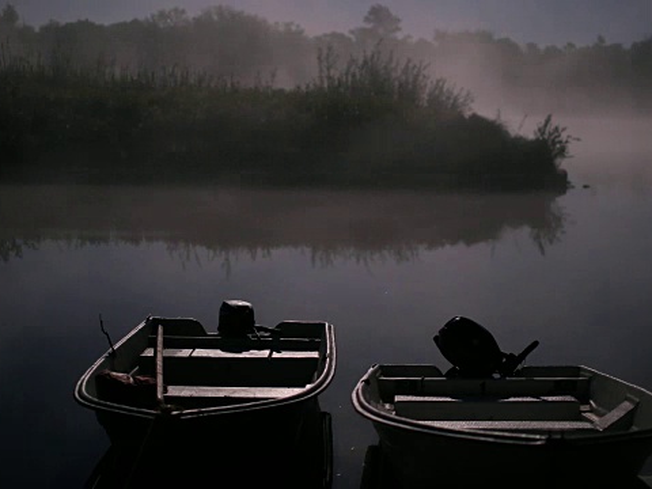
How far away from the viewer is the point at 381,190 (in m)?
29.3

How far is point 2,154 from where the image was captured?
29530mm

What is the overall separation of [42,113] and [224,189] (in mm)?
6541

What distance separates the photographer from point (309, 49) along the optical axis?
2146 inches

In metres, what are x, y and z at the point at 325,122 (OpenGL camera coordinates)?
(-0.02, 3.84, -29.92)

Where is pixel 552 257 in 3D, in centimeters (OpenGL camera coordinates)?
(491, -28, -2052)

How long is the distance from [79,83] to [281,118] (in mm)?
7493

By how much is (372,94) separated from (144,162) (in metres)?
7.99

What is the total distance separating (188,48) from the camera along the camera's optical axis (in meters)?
49.6

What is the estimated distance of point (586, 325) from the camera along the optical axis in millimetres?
13885

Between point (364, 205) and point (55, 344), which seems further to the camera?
point (364, 205)

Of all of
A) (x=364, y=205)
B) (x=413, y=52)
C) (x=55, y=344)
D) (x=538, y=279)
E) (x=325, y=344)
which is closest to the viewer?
(x=325, y=344)

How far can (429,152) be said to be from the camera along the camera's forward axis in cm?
3039

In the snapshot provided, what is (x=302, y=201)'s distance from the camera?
26813 mm

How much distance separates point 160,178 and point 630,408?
75.8 ft

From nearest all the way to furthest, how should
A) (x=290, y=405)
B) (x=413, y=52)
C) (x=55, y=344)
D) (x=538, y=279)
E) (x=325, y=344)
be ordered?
(x=290, y=405) < (x=325, y=344) < (x=55, y=344) < (x=538, y=279) < (x=413, y=52)

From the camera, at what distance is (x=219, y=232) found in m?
22.2

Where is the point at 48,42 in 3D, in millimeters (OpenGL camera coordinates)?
(-14342, 10415, -48896)

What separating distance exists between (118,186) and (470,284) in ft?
48.4

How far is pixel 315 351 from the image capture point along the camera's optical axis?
35.0 feet

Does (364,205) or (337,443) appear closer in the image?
(337,443)

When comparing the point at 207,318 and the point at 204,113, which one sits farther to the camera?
the point at 204,113

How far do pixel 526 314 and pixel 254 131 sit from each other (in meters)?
16.8
